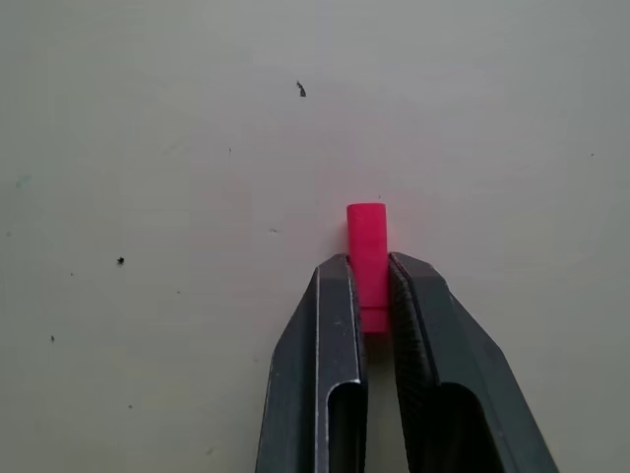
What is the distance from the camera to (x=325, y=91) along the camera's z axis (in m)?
0.13

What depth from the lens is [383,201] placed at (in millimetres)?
120

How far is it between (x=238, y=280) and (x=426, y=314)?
0.205 ft

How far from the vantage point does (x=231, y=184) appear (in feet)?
0.40

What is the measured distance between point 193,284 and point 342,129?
0.07 meters

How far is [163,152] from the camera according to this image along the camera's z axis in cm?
12.5

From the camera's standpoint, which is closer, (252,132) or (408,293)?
(408,293)

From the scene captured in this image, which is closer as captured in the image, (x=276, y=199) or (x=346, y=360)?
(x=346, y=360)

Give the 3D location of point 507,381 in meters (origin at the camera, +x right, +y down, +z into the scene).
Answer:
(0.032, 0.023, 0.063)

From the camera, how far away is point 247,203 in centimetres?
12.0

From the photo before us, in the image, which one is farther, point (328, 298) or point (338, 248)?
point (338, 248)

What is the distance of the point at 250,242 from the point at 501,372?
0.251 ft

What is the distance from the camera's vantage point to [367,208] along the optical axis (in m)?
0.10

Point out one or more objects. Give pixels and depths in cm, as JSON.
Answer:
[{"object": "cap", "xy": [367, 252], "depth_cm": 9.7}]

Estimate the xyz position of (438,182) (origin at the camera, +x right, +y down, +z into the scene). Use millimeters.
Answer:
(39, -17, 118)

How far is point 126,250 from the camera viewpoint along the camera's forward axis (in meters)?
0.12

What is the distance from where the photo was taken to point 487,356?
0.07 meters
